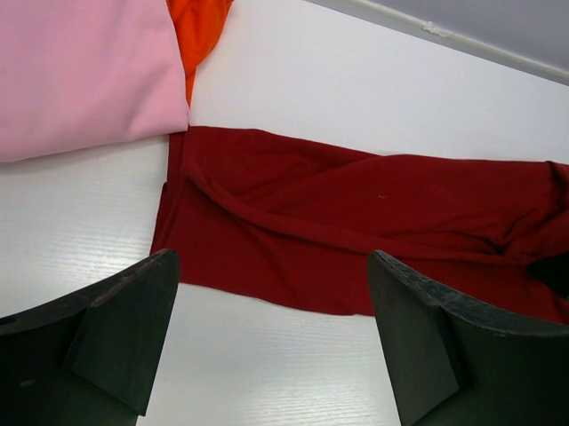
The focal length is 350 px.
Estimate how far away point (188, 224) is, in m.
0.325
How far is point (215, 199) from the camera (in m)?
0.330
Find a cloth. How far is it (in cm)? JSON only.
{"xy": [273, 217], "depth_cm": 35.2}
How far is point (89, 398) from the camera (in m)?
0.082
